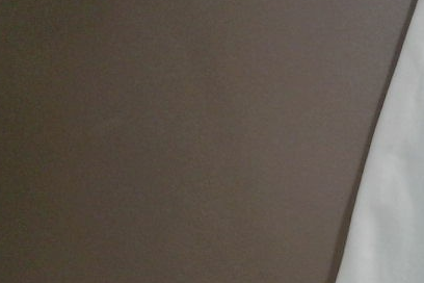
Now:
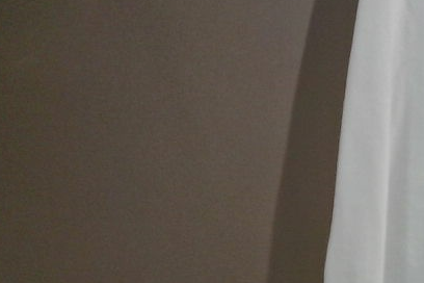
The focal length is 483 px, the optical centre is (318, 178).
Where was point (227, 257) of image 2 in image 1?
out of view
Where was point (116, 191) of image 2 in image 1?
[194, 258]
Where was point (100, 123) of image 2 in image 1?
[179, 187]
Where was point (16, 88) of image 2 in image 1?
[97, 151]
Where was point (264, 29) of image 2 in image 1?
[344, 89]
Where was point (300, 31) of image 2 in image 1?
[380, 91]
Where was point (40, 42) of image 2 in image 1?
[122, 103]
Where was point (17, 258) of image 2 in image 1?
out of view
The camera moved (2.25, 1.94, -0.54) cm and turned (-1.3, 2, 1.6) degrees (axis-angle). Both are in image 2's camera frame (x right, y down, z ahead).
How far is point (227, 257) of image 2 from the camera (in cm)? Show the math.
Same point in image 1: out of view, so can't triangulate
Estimated depth ≈ 17.2 cm
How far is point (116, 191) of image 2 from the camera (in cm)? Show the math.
Same point in image 1: (194, 258)
Lens distortion: small
Corrected for the turn = (194, 258) rotated by (1.3, -2, -1.6) degrees = (178, 251)
Shift in x = 178 - 116 = 62 px
Pixels from centre = 178 - 318 = -140 px
Depth = (focal length · move right - pixels from centre · move ahead) / shift = (483 · 2.25 - (-140) · (-0.54)) / 62 = (1086.75 - 75.6) / 62 = 1011.15 / 62 = 16.3 cm
